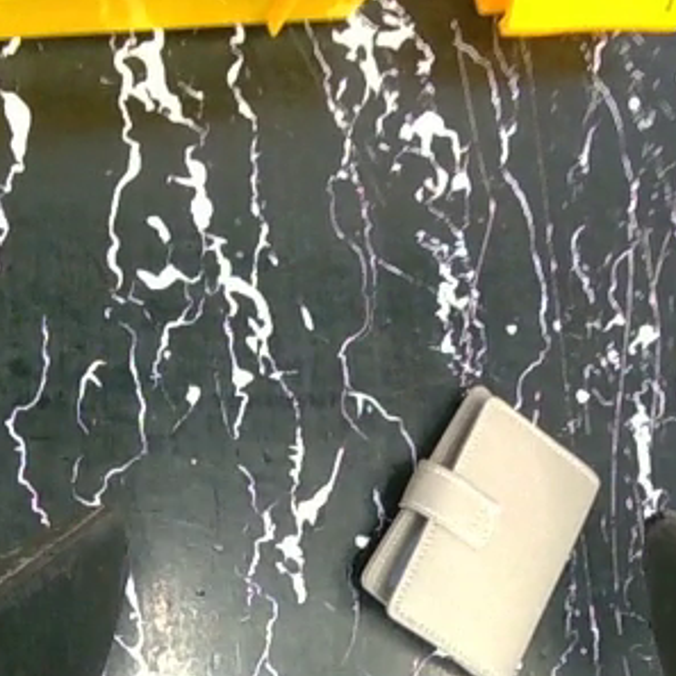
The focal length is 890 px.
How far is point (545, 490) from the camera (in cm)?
38.6
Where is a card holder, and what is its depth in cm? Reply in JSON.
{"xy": [465, 570], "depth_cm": 36.0}
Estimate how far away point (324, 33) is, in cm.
40.2
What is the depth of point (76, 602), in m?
0.125
